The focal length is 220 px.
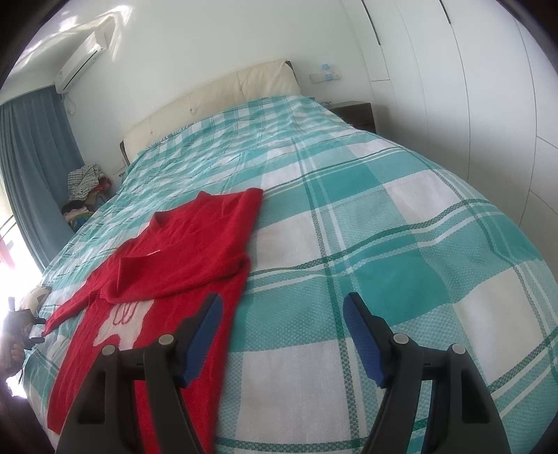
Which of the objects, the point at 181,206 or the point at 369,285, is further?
the point at 181,206

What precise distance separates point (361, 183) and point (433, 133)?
3.735ft

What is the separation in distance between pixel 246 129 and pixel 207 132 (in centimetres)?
32.7

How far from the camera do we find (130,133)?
144.8 cm

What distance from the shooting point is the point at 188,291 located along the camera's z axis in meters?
0.230

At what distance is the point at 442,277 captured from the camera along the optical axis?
0.460 ft

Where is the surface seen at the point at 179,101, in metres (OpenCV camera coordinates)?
(-0.831, -1.126, 1.331)

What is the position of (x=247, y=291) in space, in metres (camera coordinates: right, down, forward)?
(-0.035, 0.052, 0.214)

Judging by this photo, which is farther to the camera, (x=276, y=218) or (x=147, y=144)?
(x=147, y=144)

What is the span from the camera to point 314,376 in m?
0.125

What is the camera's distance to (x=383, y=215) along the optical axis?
0.215 m

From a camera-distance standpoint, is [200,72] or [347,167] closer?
[347,167]

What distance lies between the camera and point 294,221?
10.62 inches

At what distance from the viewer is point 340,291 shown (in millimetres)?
177

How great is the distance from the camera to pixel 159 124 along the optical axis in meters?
1.392

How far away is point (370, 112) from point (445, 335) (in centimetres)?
159.5

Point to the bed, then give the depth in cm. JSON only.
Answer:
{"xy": [383, 217], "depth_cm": 21.3}

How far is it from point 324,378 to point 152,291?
238 millimetres
